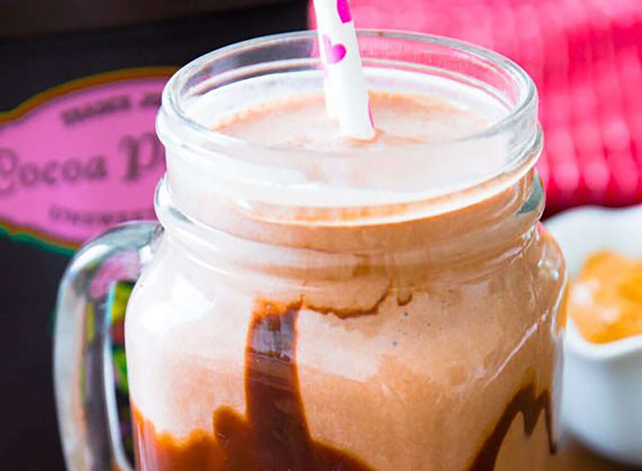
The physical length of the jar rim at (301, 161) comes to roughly 0.07 meters.
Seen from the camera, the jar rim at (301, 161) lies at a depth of 0.26 meters.
